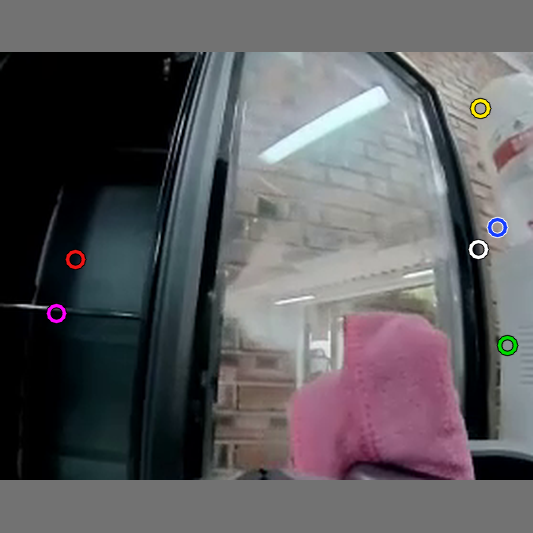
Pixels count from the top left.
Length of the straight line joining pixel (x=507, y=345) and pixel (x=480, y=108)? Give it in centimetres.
~64.1cm
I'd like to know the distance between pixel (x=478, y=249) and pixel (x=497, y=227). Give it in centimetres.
~73.2cm
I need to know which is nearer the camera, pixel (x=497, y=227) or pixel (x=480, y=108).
Pixel (x=480, y=108)
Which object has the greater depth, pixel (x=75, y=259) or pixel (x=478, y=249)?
Pixel (x=75, y=259)
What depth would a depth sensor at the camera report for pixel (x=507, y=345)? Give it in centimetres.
~49.8cm
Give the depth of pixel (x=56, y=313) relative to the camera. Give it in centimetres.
~45.1cm
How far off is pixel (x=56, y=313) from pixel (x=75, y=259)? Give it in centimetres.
~10.6cm
